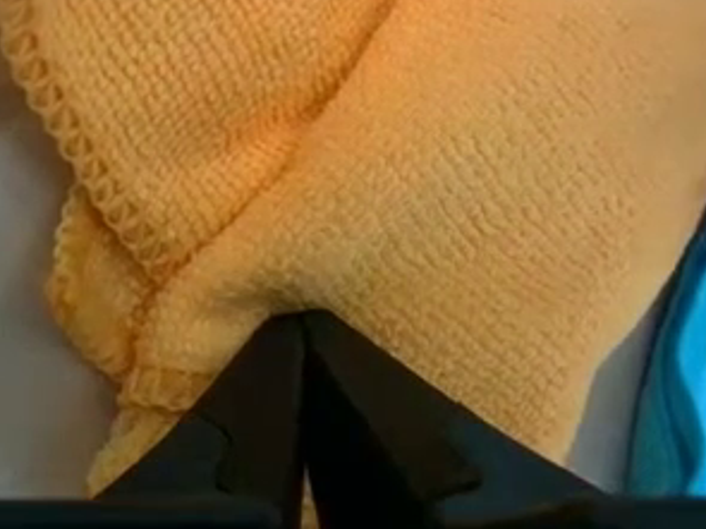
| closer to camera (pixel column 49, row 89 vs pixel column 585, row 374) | pixel column 49, row 89 |
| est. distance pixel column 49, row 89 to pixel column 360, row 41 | 5.0 centimetres |
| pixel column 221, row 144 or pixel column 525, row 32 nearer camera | pixel column 221, row 144 |
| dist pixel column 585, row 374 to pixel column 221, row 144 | 6.7 centimetres |
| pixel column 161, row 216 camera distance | 9.4 centimetres |
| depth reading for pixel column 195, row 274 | 9.6 centimetres |
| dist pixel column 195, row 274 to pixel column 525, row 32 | 6.5 centimetres |
